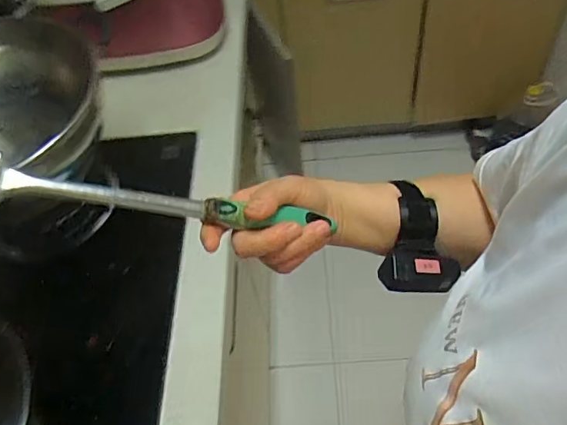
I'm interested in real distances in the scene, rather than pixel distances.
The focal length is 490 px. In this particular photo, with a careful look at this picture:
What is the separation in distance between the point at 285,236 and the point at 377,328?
1.26 meters

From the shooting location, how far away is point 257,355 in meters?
1.50

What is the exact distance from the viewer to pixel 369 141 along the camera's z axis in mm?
2020

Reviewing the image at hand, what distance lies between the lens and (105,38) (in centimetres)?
106.4

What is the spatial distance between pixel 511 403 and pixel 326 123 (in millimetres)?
1773

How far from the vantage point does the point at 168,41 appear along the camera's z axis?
1138 mm

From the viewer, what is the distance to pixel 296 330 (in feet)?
5.03

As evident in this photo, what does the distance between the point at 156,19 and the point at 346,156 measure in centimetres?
112.5

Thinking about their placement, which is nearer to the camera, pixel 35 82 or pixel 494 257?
pixel 494 257

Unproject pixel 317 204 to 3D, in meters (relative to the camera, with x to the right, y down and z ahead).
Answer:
(0.029, -0.007, 0.419)

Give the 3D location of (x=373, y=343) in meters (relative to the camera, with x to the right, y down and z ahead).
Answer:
(0.280, 0.404, 1.538)

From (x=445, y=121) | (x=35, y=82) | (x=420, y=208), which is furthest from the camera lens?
(x=445, y=121)

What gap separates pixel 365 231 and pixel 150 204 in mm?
191

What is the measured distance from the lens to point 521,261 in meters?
0.30

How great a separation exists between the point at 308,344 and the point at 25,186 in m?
1.29

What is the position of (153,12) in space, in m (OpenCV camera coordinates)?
(-0.269, -0.416, 1.018)

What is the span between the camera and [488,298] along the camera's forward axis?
31.7 centimetres

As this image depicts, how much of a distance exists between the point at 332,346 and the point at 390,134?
92.6 centimetres

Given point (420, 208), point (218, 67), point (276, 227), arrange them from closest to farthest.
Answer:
point (276, 227) < point (420, 208) < point (218, 67)

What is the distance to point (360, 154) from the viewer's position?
2.02 metres

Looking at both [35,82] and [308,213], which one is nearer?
[308,213]

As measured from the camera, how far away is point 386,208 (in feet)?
1.48

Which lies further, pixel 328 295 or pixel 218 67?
pixel 328 295
